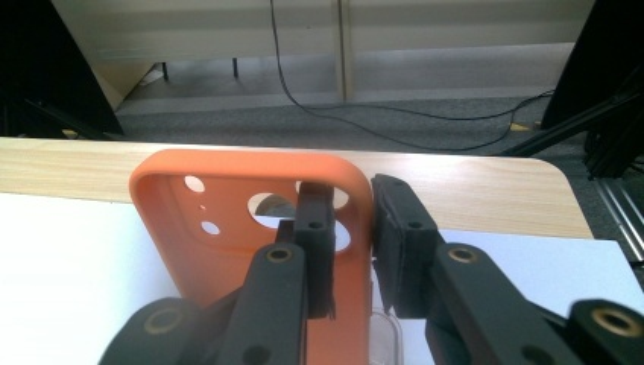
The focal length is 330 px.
> So how far away from us is the point at x=132, y=126 in this picture in millimetres?
Around 1610 millimeters.
> What depth does the camera see the point at x=439, y=102 at in millimetres?
Around 1507 millimeters.
> Give me the depth of the case @ x=220, y=259. (in millimetres)
Around 111 millimeters.
